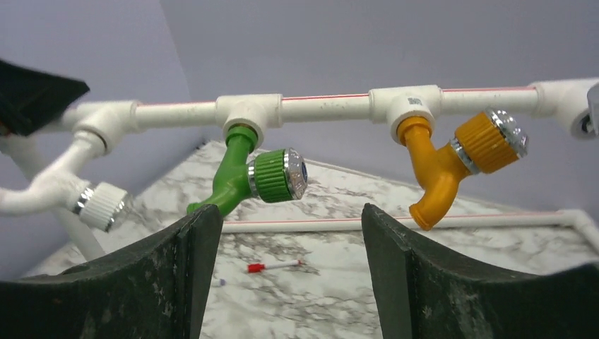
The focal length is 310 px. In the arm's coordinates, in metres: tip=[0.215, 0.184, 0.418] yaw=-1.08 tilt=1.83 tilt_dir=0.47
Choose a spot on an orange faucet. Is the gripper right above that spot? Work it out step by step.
Orange faucet: pixel (487, 145)
Where the gripper would land: below the picture
Error right in the picture ≈ 0.119 m
Error up in the picture ≈ 0.048 m
Picture right, in the arm's axes = (cos(yaw), sin(yaw)) = (cos(-1.08), sin(-1.08)) = (0.471, -0.882)
Picture up, in the arm's axes = (-sin(yaw), cos(yaw)) = (0.882, 0.471)
Move = error right × picture right + error up × picture up = 0.119 × (0.471, -0.882) + 0.048 × (0.882, 0.471) = (0.098, -0.082) m
Goal = tip + move = (0.215, 0.184) + (0.098, -0.082) = (0.313, 0.102) m
Distance to move = √(0.098² + (-0.082)²) = 0.128 m
Lined up (within 0.02 m)? 0.128 ≥ 0.02, so no
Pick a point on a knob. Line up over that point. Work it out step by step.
Knob: pixel (277, 172)
Where the gripper would land: below the picture
Error right in the picture ≈ -0.011 m
Error up in the picture ≈ 0.055 m
Picture right, in the arm's axes = (cos(yaw), sin(yaw)) = (cos(-1.08), sin(-1.08)) = (0.471, -0.882)
Picture up, in the arm's axes = (-sin(yaw), cos(yaw)) = (0.882, 0.471)
Move = error right × picture right + error up × picture up = -0.011 × (0.471, -0.882) + 0.055 × (0.882, 0.471) = (0.043, 0.036) m
Goal = tip + move = (0.215, 0.184) + (0.043, 0.036) = (0.258, 0.220) m
Distance to move = √(0.043² + 0.036²) = 0.056 m
Already lined up (within 0.02 m)? 0.056 ≥ 0.02, so no
